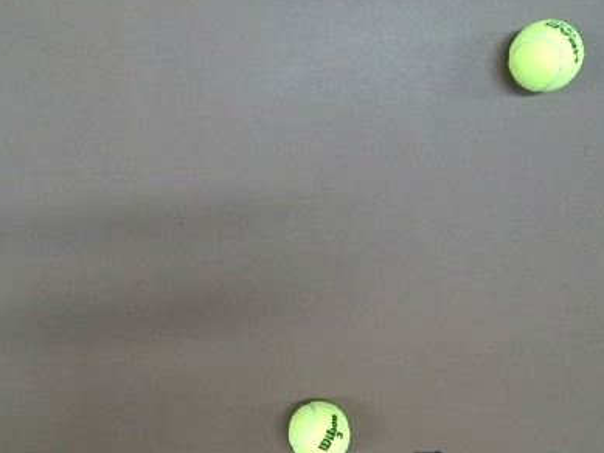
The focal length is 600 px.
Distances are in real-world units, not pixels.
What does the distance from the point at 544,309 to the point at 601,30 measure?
0.297 m

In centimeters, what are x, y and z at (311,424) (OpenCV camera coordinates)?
(1.0, 21.5, 64.5)

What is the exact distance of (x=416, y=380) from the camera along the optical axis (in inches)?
27.08

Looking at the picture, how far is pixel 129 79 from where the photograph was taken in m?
0.617

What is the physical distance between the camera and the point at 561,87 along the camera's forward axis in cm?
62.9

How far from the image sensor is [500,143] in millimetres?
639

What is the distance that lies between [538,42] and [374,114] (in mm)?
165

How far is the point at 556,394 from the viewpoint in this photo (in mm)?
695

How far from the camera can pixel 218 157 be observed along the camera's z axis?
2.081 feet

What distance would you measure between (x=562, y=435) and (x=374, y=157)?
39.7 centimetres

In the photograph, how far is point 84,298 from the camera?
0.661 metres

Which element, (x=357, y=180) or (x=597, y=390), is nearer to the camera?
(x=357, y=180)

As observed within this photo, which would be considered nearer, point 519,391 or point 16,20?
point 16,20

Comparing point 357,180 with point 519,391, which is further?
point 519,391

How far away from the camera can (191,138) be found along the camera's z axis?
2.067 feet

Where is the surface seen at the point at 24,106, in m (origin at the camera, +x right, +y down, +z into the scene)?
(-0.291, -0.126, 0.619)

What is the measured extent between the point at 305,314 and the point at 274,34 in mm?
299

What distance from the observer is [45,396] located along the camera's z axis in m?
0.681

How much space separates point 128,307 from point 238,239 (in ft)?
0.485

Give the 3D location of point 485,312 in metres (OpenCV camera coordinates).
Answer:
(0.203, 0.096, 0.674)

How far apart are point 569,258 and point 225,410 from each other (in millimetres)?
420
